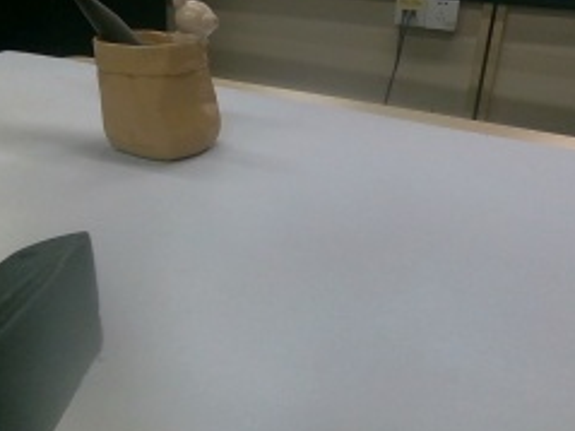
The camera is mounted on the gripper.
Question: What's the camera depth reading for the spot at x=49, y=143? A rough figure will do.
Answer: around 16 inches

Question: Distance of the spot at x=294, y=73 from the lens? A rough figure will do.
Answer: around 66 inches

Question: Can you tell how far the spot at x=566, y=213 is from the camera? A rough figure will do.
Answer: around 12 inches

